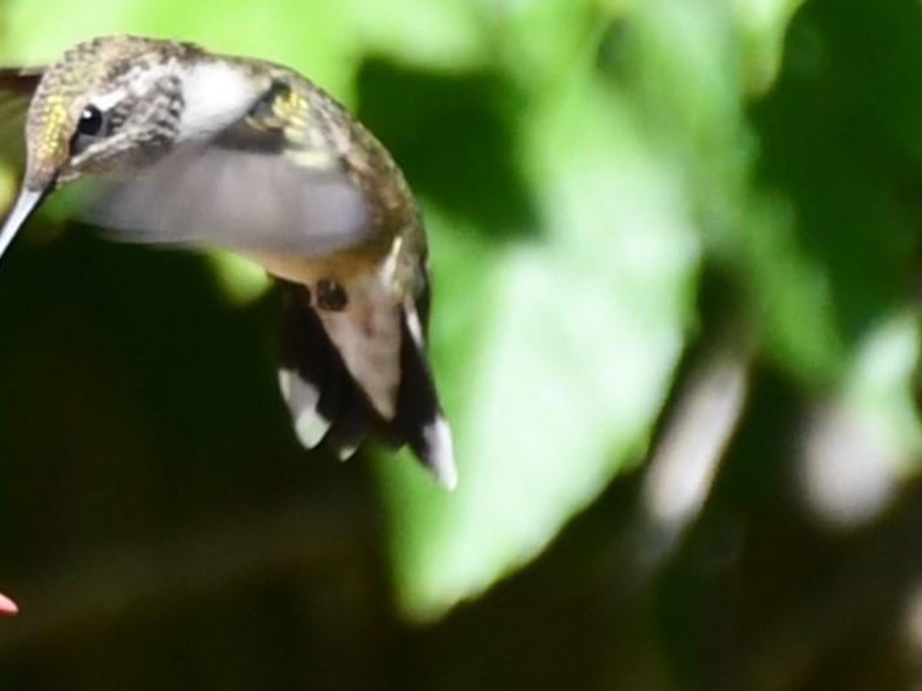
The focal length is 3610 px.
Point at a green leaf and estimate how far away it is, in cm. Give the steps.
Location: (549, 348)
Endpoints: (435, 615), (631, 121)
Apparent size = √((631 - 435)² + (615 - 121)²) = 531 px
True size ≈ 6.8 cm
Distance = focal length · true size / apparent size = 3610 · 6.8 / 531 = 46.2 cm
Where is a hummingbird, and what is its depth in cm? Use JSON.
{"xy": [202, 193], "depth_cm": 39.9}
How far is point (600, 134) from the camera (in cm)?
46.4
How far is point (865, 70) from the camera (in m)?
0.469
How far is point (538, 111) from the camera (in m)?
0.463
